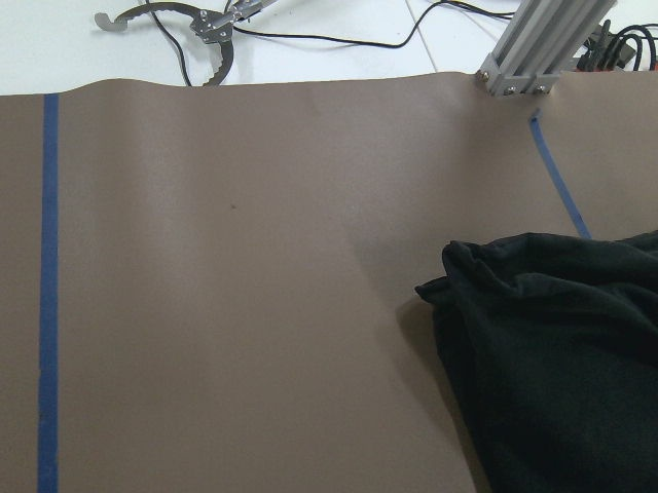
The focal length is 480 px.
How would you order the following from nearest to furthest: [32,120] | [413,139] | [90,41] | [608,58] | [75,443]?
1. [75,443]
2. [32,120]
3. [413,139]
4. [90,41]
5. [608,58]

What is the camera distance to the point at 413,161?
15.49 inches

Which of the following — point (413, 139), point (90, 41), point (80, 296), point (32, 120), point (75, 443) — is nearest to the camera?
point (75, 443)

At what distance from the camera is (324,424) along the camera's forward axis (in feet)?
0.95

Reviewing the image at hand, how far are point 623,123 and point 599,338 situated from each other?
0.849 ft

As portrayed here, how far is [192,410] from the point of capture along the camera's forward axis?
28.1cm

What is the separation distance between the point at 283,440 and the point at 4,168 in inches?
10.29

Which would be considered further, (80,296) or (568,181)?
(568,181)

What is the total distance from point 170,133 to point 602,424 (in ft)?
1.17

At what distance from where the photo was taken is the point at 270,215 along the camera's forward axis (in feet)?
1.14

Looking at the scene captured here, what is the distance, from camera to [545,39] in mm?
389

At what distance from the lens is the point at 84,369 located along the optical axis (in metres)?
0.28

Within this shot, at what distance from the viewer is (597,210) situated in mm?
406

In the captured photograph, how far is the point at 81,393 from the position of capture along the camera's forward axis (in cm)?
27.4

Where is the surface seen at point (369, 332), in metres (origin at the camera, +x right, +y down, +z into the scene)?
(0.027, 0.056, 0.321)

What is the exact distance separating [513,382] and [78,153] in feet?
1.10

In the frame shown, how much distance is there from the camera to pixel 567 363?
30.8 centimetres

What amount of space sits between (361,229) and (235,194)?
0.10m

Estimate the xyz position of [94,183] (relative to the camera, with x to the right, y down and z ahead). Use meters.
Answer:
(-0.164, -0.046, 0.333)

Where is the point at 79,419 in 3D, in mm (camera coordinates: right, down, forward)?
(-140, 96, 268)

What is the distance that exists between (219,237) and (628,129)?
39.9cm

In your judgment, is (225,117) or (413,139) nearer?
(225,117)

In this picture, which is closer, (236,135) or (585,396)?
(585,396)
